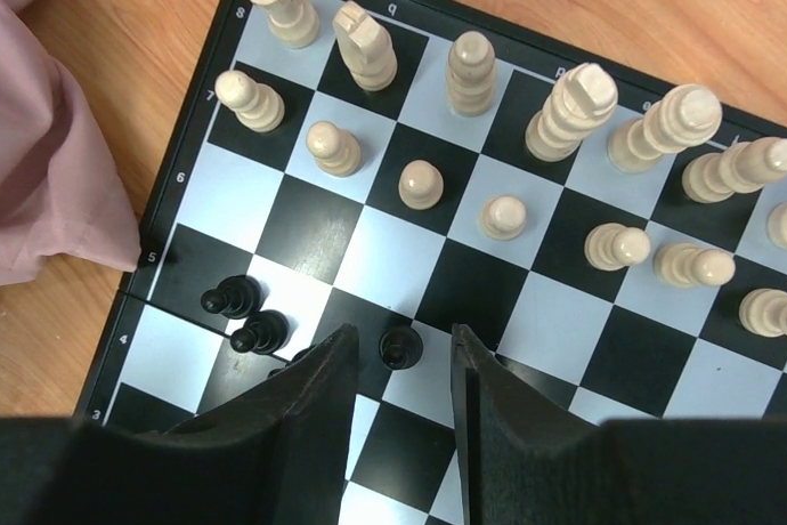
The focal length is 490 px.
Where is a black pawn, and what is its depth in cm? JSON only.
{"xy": [402, 347], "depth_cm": 16.8}
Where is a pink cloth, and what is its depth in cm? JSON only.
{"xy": [23, 159], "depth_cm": 17.1}
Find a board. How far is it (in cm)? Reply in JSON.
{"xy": [631, 347], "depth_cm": 17.2}
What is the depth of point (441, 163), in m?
0.174
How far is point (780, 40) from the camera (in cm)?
18.1
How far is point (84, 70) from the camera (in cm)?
19.8
